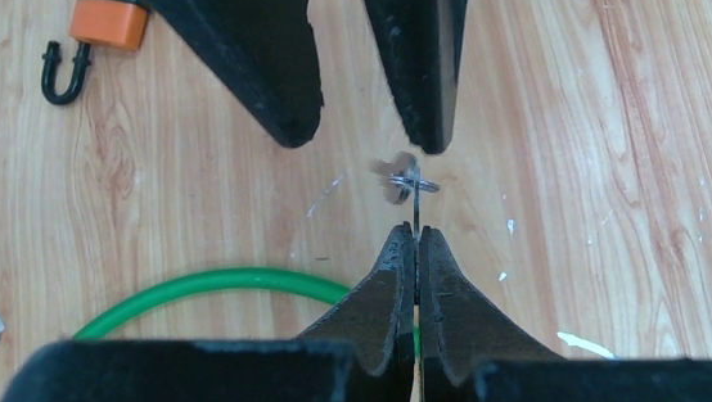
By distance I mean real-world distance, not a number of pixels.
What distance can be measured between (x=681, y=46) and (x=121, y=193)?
1.081ft

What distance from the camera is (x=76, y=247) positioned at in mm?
355

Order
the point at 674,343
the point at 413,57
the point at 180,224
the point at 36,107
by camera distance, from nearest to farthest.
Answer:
the point at 413,57 → the point at 674,343 → the point at 180,224 → the point at 36,107

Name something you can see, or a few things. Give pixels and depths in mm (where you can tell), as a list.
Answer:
- orange padlock (108, 10): 349 mm
- small key (411, 180)

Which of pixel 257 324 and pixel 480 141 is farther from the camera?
pixel 257 324

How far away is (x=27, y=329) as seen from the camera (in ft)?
1.168

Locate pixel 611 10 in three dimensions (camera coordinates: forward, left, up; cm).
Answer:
(28.2, -13.8, 10.3)

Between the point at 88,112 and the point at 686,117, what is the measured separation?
0.351 meters

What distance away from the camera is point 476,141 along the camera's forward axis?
0.964ft

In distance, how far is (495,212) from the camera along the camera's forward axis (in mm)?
286

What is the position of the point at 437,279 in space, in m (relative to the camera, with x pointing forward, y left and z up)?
(0.104, -0.016, -0.015)

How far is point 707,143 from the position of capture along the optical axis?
26.0 centimetres

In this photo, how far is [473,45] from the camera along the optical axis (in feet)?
0.988

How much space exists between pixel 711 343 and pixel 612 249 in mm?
62

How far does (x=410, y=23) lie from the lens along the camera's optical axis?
74 millimetres

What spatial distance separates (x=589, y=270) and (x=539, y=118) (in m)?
0.083

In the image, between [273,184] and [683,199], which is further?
[273,184]

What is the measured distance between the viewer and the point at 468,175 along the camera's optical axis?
0.293 m
